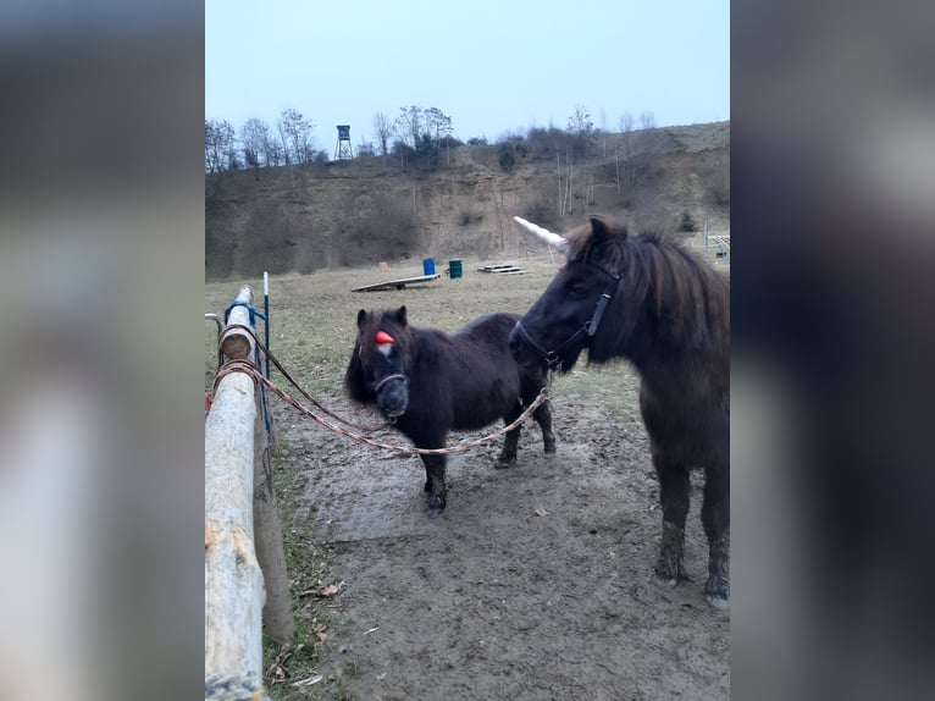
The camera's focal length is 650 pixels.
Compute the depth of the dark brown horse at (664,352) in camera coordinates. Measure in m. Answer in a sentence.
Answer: From the lens, the dark brown horse at (664,352) is about 1.99 meters away.
